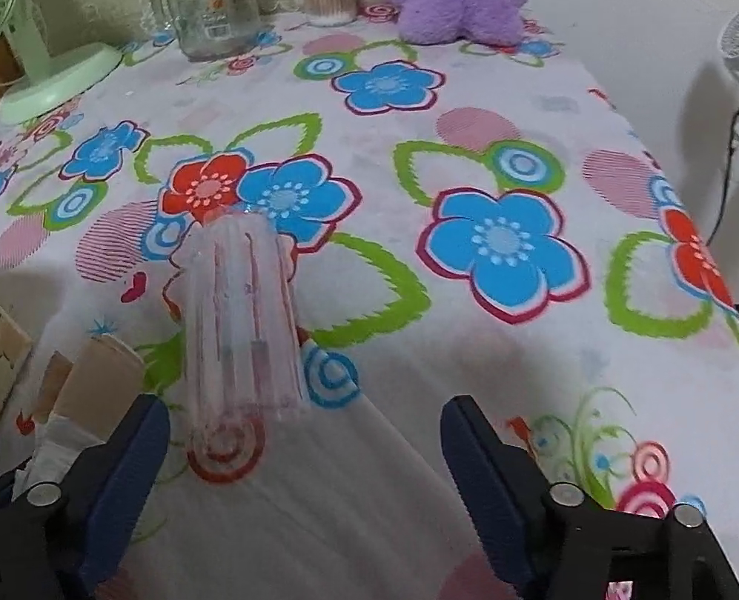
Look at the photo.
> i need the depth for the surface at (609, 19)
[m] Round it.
0.45 m
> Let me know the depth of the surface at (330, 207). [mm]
228 mm
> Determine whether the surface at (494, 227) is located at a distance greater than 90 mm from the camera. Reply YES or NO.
YES
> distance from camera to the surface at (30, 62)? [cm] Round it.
37 cm
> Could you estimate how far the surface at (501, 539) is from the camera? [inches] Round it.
3 in
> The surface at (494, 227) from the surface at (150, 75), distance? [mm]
374 mm
